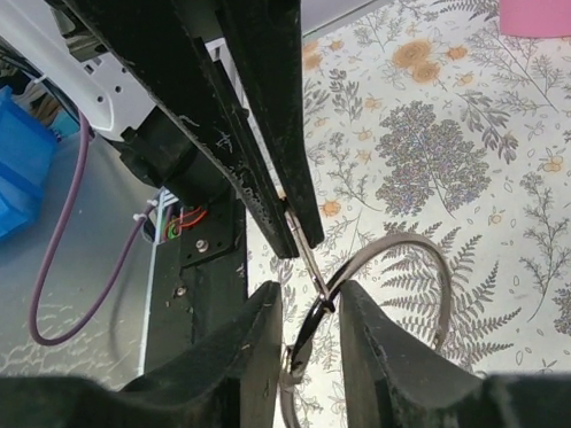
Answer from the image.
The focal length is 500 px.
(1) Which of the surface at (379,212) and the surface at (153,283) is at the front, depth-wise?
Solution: the surface at (379,212)
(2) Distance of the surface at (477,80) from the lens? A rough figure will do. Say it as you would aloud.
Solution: fifty centimetres
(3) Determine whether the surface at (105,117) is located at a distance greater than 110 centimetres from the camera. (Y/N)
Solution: N
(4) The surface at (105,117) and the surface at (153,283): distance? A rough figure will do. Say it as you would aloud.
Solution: twenty centimetres
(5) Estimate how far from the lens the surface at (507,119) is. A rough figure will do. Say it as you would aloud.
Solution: forty-five centimetres
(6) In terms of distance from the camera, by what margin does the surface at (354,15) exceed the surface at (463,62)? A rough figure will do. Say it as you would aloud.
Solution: fifteen centimetres
